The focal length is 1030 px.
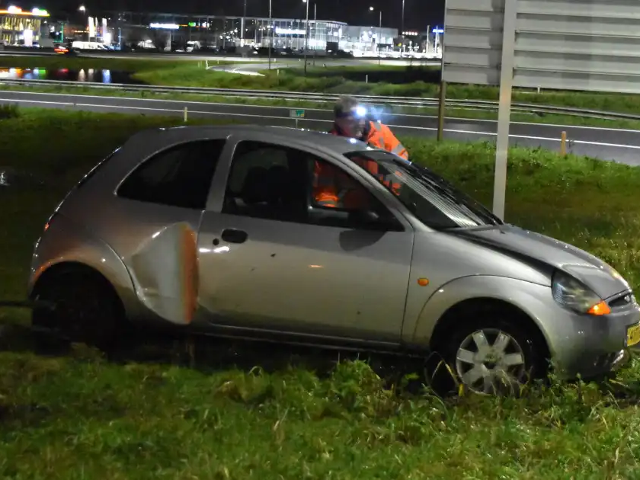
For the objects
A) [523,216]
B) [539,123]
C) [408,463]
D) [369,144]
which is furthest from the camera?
[539,123]

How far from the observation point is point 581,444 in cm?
506

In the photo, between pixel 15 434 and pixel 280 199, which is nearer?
pixel 15 434

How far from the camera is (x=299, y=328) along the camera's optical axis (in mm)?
6410

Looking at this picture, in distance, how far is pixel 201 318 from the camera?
6.59m

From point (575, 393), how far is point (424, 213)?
1.48 metres

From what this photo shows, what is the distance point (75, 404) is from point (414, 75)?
51.1 m

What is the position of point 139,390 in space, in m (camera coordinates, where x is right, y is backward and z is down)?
(-1.03, -5.91, 0.86)

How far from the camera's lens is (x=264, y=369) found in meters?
6.67

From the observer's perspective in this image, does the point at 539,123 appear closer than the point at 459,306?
No

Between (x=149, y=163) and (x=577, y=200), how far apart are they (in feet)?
36.8

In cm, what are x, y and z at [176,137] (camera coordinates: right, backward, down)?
(-96, -690, -68)

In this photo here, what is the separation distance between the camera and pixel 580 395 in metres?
5.65

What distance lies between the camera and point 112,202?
6.79 m

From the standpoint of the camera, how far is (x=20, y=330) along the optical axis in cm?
744

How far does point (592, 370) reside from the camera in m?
6.00

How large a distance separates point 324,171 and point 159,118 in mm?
23672

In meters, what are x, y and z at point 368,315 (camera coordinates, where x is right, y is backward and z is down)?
(0.29, -6.22, 0.46)

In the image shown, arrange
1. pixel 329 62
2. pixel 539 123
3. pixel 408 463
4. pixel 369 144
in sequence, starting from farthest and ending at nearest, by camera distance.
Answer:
pixel 329 62 > pixel 539 123 > pixel 369 144 > pixel 408 463

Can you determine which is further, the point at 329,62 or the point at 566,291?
the point at 329,62

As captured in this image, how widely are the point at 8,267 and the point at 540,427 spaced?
617cm

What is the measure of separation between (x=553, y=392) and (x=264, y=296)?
188cm

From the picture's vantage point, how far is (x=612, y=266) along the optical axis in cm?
1018
